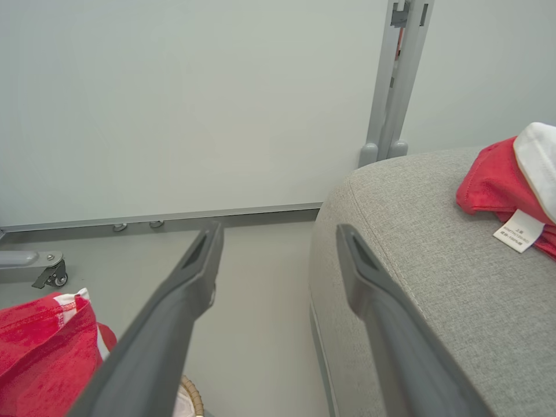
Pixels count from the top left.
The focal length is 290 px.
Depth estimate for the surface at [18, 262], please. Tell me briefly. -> 59.2 cm.
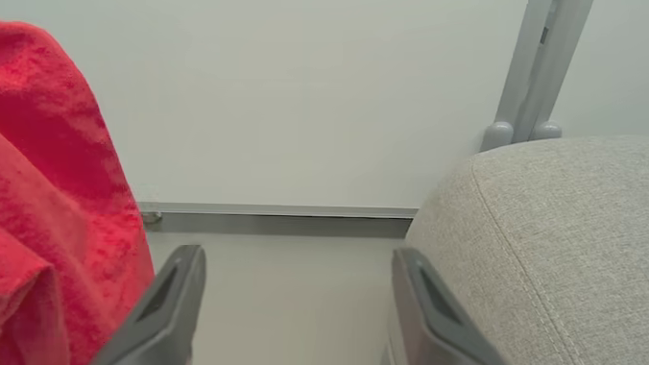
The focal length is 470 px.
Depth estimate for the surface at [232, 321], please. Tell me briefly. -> 65.3 cm.
